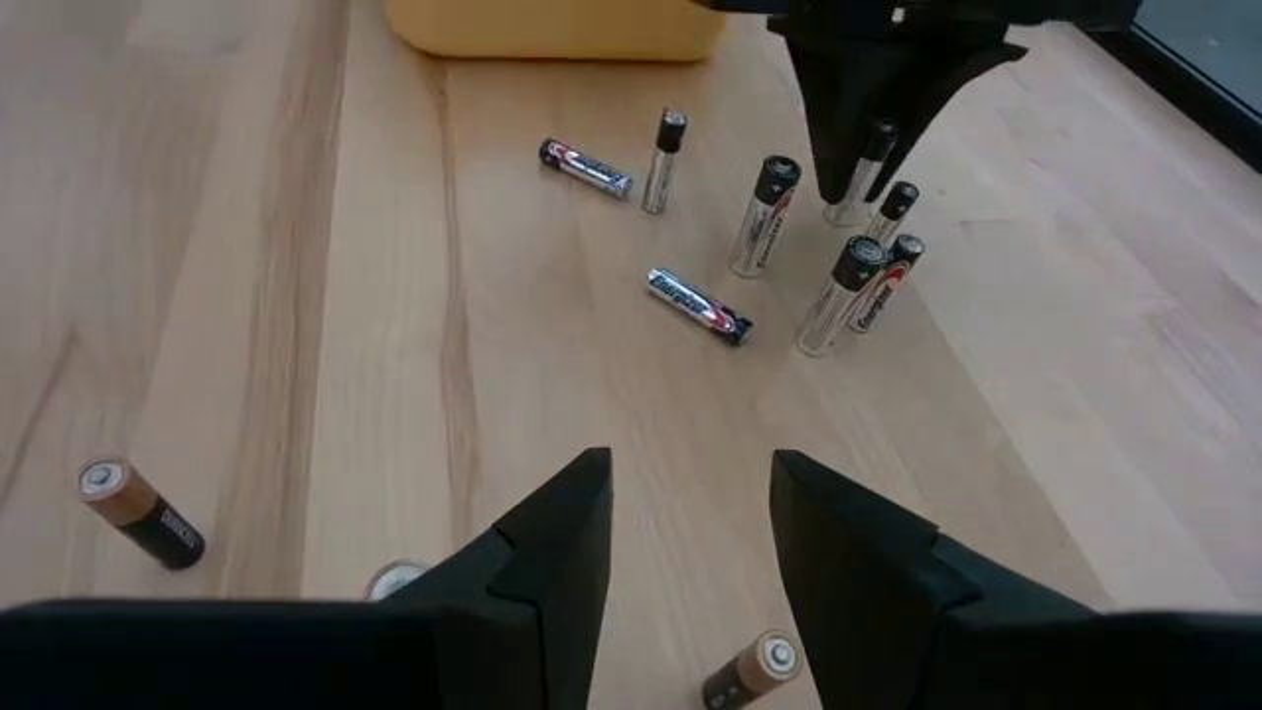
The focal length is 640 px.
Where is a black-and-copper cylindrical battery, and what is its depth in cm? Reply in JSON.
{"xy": [115, 492], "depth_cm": 12.8}
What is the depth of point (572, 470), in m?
0.09
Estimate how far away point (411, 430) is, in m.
0.19
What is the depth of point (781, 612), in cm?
17.7
